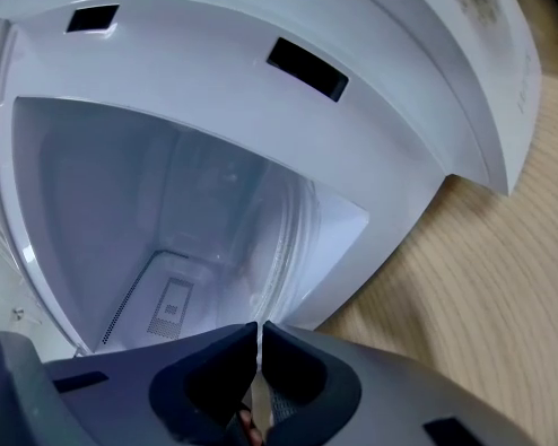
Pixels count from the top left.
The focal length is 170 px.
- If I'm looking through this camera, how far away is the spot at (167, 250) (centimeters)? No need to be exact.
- 33cm.
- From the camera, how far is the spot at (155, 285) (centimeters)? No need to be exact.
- 27cm.
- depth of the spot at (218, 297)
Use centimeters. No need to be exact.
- 30cm.
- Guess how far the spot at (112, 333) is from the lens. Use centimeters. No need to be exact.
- 14cm.
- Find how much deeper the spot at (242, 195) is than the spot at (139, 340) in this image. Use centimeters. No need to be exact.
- 17cm.
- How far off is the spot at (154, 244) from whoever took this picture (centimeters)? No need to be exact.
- 31cm.
